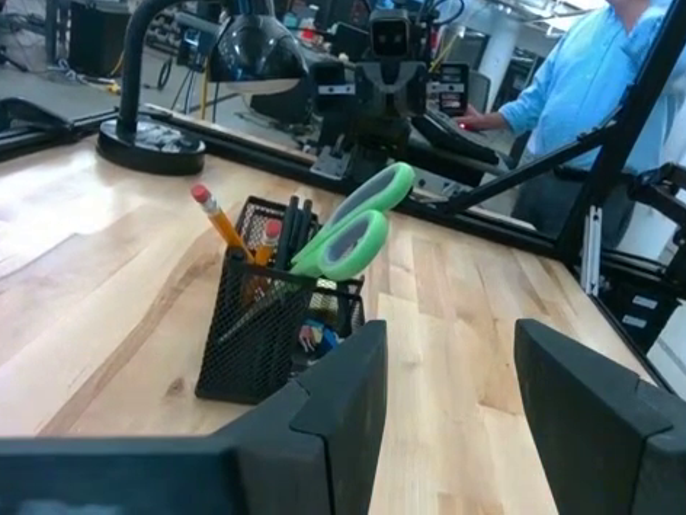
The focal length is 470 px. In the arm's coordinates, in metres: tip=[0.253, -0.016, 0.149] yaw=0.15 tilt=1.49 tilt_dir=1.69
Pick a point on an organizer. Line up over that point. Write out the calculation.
Organizer: at (233, 376)
Going straight down, the gripper lands: below the image
Error right in the image ≈ -0.068 m
Error up in the image ≈ 0.117 m
Image right, in the arm's axes = (cos(yaw), sin(yaw)) = (cos(0.15), sin(0.15)) = (0.989, 0.149)
Image up, in the arm's axes = (-sin(yaw), cos(yaw)) = (-0.149, 0.989)
Move = error right * image right + error up * image up = -0.068 * (0.989, 0.149) + 0.117 * (-0.149, 0.989) = (-0.085, 0.106) m
Goal = tip + move = (0.253, -0.016) + (-0.085, 0.106) = (0.168, 0.090) m
Length of the move = sqrt((-0.085)^2 + 0.106^2) = 0.136 m
Lined up before moving (within 0.02 m)? 0.136 >= 0.02, so no
